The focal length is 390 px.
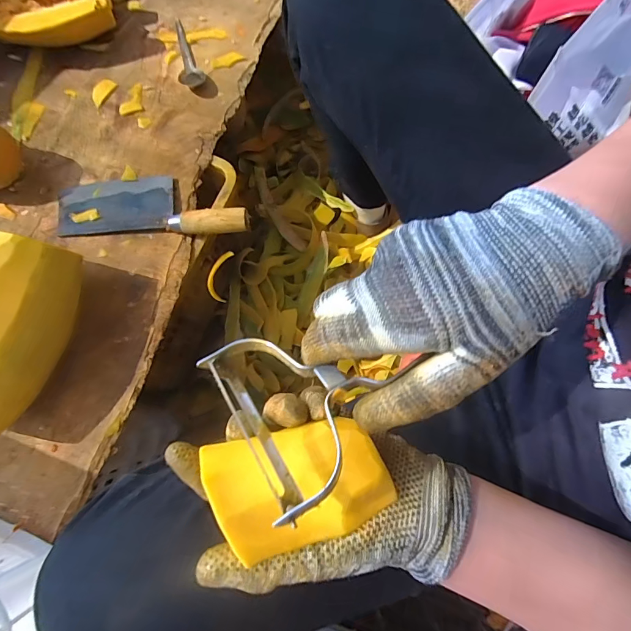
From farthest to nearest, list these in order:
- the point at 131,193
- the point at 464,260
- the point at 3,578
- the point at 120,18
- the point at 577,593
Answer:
the point at 120,18
the point at 131,193
the point at 3,578
the point at 577,593
the point at 464,260

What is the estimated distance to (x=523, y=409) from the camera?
304mm

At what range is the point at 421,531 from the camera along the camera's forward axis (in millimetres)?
205

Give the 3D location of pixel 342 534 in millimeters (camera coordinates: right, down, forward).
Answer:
(13, 107, 192)

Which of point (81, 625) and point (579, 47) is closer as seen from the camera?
point (81, 625)

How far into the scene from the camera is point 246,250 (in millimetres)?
700

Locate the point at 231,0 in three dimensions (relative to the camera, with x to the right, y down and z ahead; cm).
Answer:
(-14.0, -52.5, 65.0)

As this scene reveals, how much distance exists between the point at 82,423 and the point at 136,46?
0.575m

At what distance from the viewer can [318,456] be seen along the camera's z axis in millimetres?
204

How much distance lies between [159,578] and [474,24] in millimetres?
744

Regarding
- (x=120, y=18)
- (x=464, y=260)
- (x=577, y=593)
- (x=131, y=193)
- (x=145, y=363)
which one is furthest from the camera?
(x=120, y=18)

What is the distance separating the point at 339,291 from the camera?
0.198 meters

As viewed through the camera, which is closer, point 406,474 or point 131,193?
point 406,474

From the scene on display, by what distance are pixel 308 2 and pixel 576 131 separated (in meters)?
0.465

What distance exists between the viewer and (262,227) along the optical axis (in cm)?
73.8

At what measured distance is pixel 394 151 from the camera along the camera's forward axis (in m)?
0.371

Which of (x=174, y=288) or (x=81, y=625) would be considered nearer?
(x=81, y=625)

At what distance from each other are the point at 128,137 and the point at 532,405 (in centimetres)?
60.2

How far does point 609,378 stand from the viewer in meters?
0.244

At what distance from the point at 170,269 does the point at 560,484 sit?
18.64 inches

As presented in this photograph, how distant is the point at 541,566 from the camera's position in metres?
0.213

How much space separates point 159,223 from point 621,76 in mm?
694

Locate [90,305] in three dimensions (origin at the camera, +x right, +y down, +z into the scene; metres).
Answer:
(-0.285, -0.013, 0.495)
